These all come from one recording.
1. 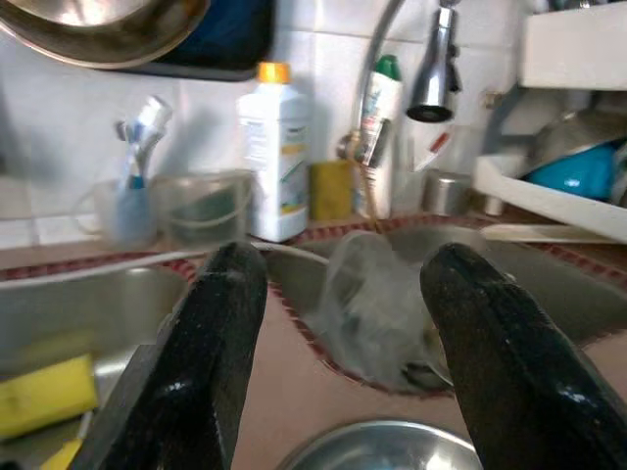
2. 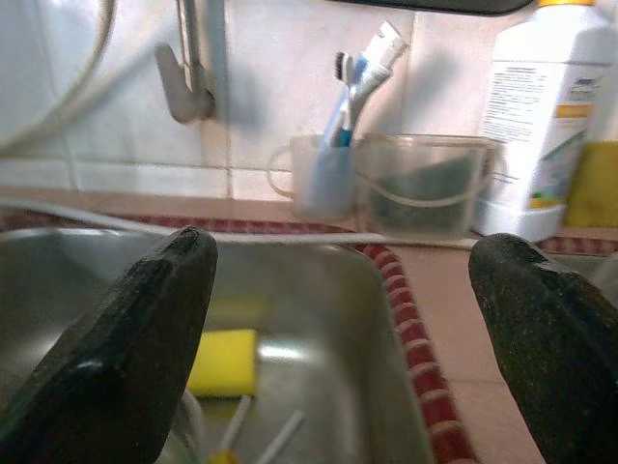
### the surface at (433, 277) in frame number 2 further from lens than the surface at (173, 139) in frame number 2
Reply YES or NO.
NO

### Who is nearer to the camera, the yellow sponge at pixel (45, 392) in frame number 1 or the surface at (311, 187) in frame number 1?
yellow sponge at pixel (45, 392) in frame number 1

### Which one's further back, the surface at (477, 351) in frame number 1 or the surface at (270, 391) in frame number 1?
surface at (270, 391) in frame number 1

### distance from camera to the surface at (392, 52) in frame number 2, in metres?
0.319

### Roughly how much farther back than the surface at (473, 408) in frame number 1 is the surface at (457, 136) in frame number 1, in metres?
0.594

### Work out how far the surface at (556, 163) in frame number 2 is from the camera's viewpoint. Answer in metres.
0.340

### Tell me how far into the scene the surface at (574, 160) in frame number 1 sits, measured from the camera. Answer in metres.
0.624

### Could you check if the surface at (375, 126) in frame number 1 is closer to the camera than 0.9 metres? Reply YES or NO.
YES

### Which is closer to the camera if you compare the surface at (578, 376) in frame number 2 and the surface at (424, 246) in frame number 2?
surface at (578, 376) in frame number 2

